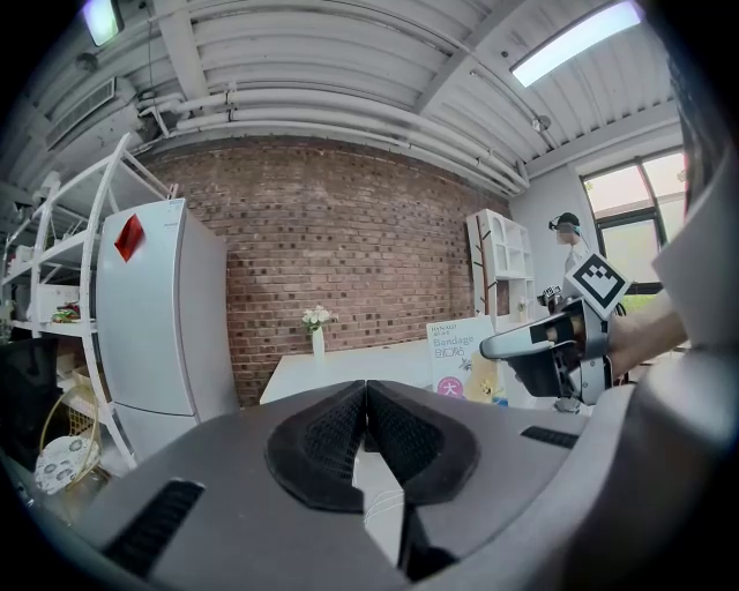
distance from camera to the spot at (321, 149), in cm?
Its depth is about 125.5 cm.
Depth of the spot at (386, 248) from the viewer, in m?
It's about 1.414 m away.
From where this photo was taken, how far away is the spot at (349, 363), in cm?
The depth is 100.6 cm.
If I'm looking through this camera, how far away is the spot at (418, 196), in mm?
I'd say 1575 mm.
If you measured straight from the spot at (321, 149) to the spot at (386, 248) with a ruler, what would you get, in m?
approx 1.081 m
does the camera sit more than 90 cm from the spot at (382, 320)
yes
